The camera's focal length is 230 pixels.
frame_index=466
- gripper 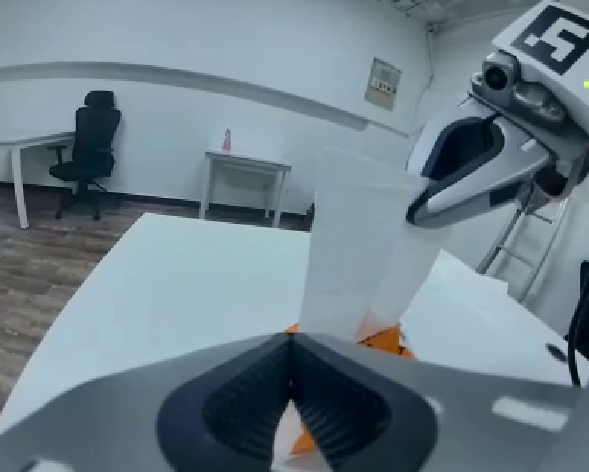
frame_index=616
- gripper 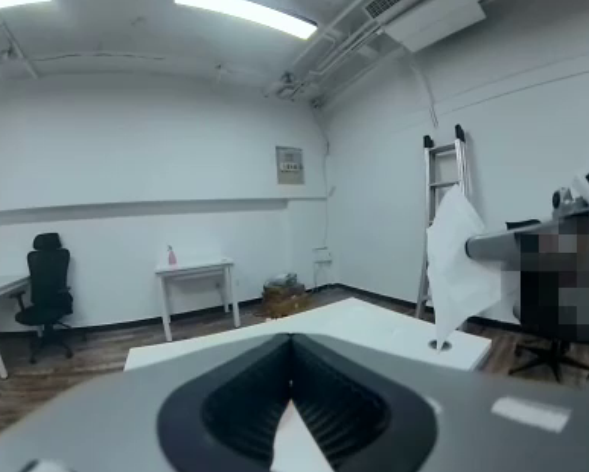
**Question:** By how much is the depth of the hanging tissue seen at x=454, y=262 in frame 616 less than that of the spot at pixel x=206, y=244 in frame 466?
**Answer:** 0.19m

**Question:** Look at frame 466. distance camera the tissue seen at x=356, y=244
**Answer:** 0.14m

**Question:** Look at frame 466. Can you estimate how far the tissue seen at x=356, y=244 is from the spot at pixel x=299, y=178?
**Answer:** 2.44m

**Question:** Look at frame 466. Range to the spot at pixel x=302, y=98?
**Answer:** 2.08m

